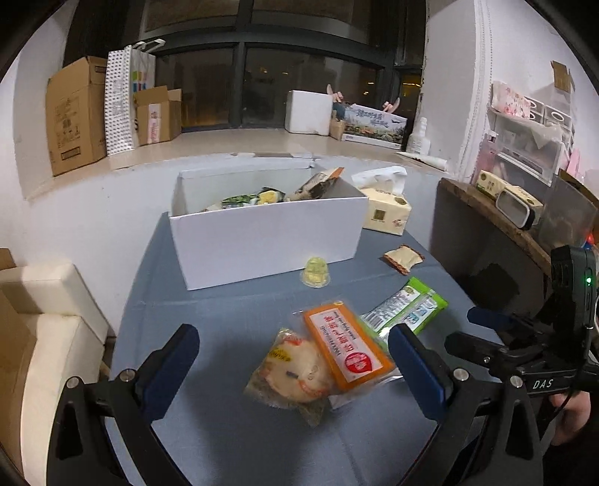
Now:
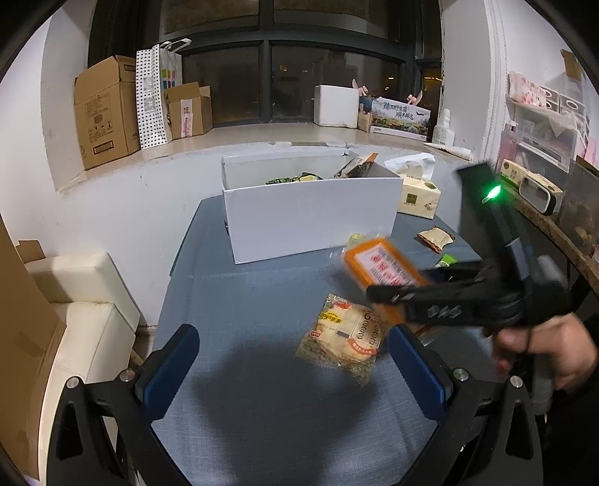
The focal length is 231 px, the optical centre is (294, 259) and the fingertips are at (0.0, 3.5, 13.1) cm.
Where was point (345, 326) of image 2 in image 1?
[294, 365]
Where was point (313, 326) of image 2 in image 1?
[262, 364]
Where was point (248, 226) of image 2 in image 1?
[198, 254]
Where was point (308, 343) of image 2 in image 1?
[256, 382]
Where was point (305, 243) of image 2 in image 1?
[261, 268]
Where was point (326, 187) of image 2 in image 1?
[282, 211]
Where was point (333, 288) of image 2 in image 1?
[286, 321]
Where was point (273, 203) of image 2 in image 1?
[224, 229]
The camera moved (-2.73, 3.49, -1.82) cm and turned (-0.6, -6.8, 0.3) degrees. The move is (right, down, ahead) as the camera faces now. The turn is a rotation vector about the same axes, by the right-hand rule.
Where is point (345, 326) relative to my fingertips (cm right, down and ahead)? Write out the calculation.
Match in image 1: (294, 365)
Lens distortion: too large to triangulate
Estimated depth: about 23.5 cm
Right of the camera: about 5.4 cm
Down from the camera: about 7.2 cm
Offset = (right, down, depth) - fingertips = (5.4, 7.2, 23.5) - (0.0, 3.5, 13.1) = (5.4, 3.7, 10.4) cm
Would the fingertips close on that exact spot? no
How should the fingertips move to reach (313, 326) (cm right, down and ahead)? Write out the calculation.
Match in image 1: (262, 364)
Lens distortion: too large to triangulate
Estimated depth: about 24.8 cm
Right of the camera: about 2.1 cm
Down from the camera: about 7.4 cm
Offset = (right, down, depth) - fingertips = (2.1, 7.4, 24.8) - (0.0, 3.5, 13.1) = (2.1, 3.9, 11.7) cm
Would the fingertips close on that exact spot? no
